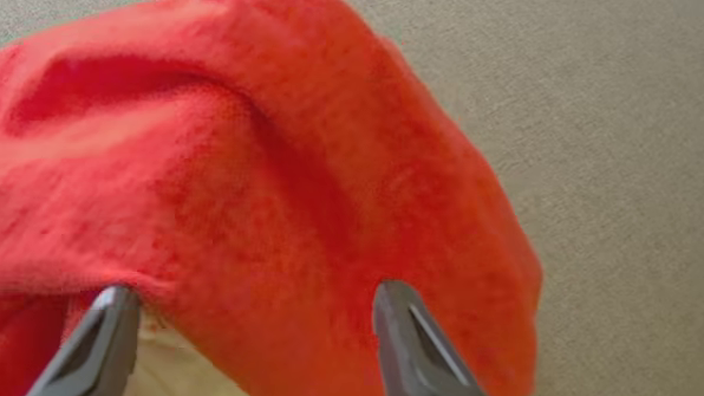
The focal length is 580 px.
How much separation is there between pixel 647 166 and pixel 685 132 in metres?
0.051

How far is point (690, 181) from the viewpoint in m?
0.397

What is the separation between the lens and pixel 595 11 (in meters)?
0.451

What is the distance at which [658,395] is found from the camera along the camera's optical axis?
31.6 centimetres

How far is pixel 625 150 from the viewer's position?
390 mm

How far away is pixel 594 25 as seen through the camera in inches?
17.41

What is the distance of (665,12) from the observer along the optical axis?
47.8 centimetres

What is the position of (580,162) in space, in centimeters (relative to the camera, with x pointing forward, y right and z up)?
(37.3, 13.3, 2.1)

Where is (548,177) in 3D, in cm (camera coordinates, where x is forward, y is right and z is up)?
(35.8, 11.0, 1.1)

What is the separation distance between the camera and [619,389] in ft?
1.017

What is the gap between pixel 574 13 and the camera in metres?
0.442

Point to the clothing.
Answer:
[157,136]
